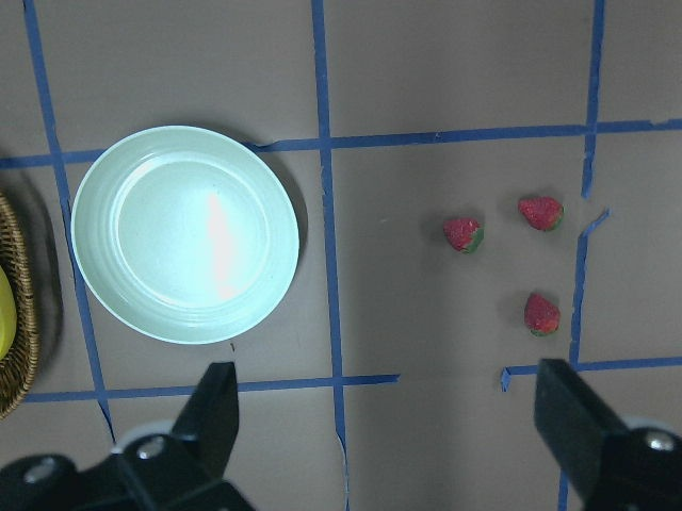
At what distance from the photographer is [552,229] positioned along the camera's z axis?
44.5 cm

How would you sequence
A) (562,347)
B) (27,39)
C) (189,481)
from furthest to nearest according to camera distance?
(562,347) → (27,39) → (189,481)

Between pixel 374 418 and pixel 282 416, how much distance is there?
94mm

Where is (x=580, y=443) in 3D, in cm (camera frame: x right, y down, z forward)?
(5.4, 4.5, 11.7)

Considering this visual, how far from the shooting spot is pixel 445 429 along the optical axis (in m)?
0.519

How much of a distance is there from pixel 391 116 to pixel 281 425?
325 millimetres

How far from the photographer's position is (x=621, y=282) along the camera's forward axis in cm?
48.5

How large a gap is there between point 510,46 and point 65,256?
0.442m

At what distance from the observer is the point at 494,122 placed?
443 millimetres

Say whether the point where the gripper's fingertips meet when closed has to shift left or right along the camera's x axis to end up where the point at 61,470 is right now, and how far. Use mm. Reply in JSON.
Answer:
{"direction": "left", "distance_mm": 66}

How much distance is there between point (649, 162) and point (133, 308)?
495mm

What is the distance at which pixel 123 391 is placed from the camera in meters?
0.499

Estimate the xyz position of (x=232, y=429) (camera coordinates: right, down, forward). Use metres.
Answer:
(-0.033, 0.049, 0.139)

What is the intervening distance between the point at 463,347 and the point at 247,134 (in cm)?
28.9

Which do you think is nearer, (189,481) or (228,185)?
(189,481)

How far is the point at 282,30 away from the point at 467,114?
174 millimetres

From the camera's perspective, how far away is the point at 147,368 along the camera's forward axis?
494 mm

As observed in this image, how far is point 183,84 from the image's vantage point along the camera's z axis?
0.427m

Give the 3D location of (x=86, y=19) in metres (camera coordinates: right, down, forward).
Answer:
(-0.219, -0.195, 0.413)

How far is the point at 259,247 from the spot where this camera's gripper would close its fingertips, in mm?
317

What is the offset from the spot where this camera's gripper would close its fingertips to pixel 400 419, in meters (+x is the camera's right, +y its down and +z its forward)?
(0.040, 0.133, 0.355)

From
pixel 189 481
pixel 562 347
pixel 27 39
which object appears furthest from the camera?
pixel 562 347

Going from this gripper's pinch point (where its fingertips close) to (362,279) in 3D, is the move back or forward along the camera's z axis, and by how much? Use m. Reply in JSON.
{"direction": "forward", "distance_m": 0.316}

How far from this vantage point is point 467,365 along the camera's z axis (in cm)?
50.2

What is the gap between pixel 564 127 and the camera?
44.5 cm

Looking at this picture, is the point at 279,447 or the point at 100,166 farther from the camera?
the point at 279,447

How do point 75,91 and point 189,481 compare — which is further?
point 75,91
